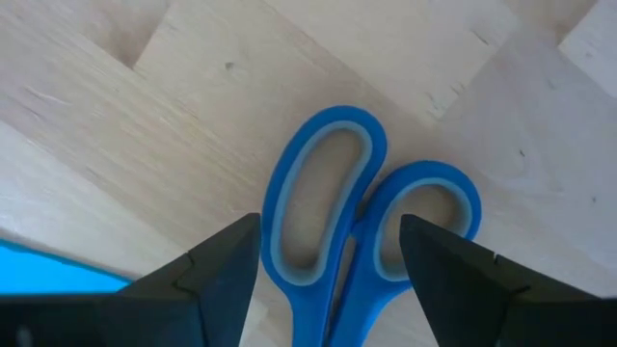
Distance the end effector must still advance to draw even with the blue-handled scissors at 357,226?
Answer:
0.008 m
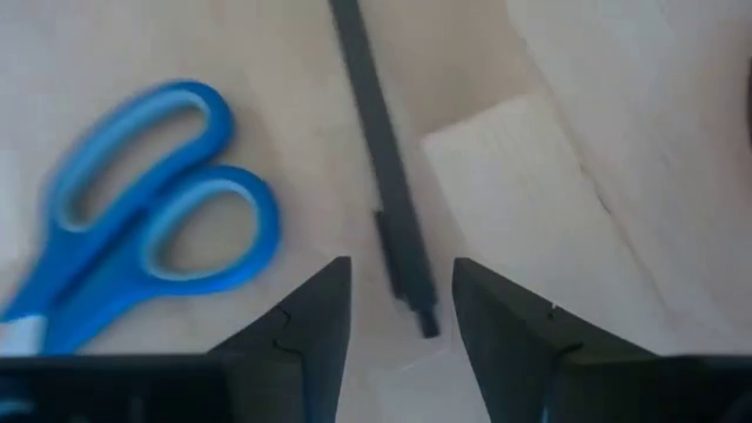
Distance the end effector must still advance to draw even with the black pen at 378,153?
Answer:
0.044 m
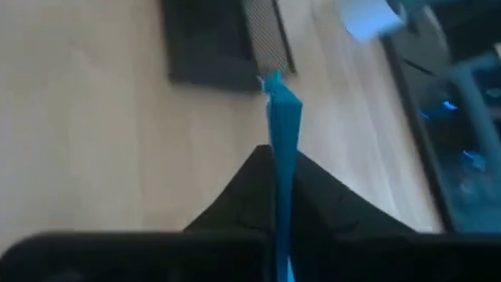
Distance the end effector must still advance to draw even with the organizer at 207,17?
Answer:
0.245 m
